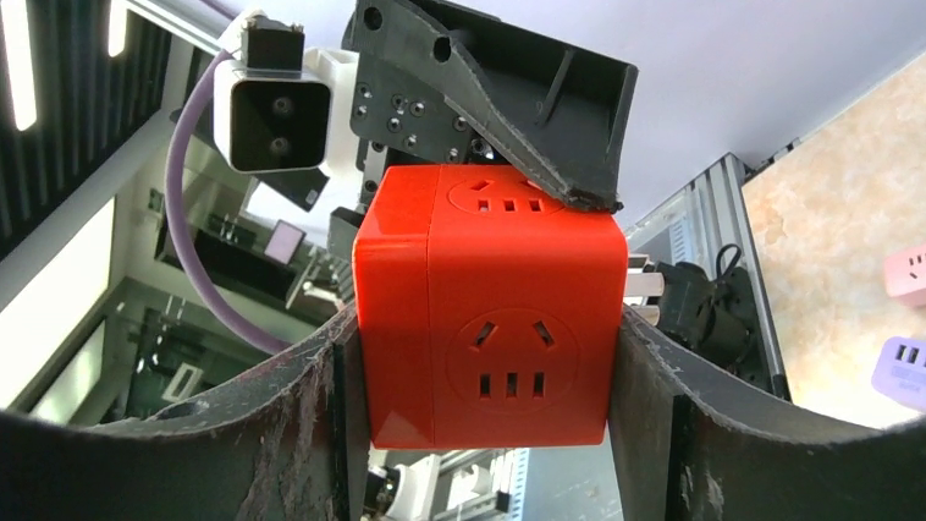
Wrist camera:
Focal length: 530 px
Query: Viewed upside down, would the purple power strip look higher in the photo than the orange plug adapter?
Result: yes
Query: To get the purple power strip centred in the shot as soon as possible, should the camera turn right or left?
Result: right
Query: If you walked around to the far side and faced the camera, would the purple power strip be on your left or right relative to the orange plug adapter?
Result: left
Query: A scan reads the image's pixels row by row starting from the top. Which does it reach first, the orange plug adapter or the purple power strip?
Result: the orange plug adapter
